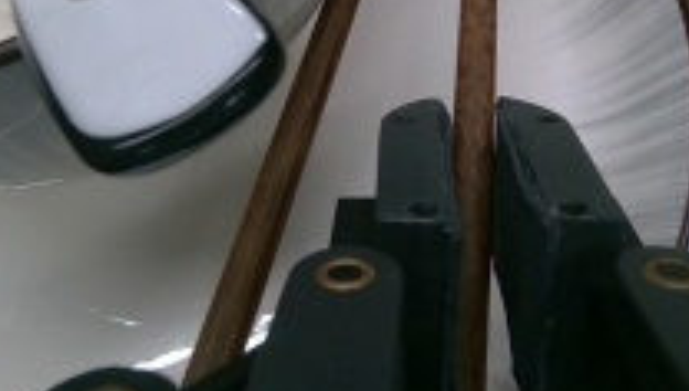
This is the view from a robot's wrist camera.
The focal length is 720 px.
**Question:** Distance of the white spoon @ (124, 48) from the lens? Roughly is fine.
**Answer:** 0.06m

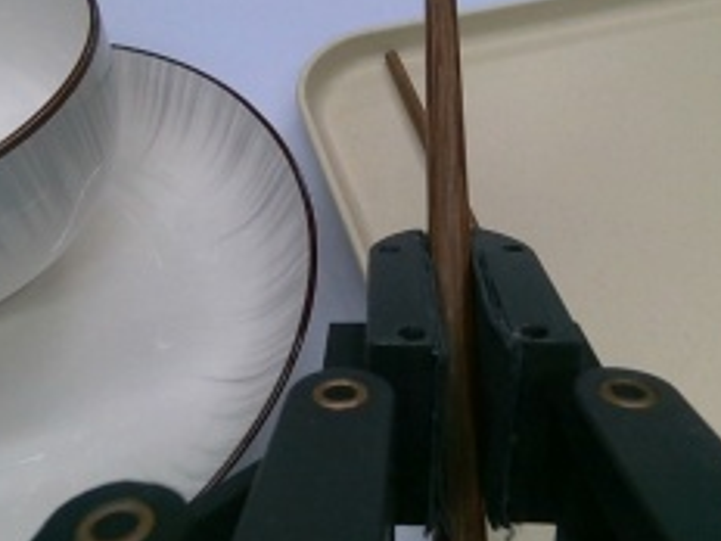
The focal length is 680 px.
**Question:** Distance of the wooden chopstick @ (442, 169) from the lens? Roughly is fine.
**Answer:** 0.11m

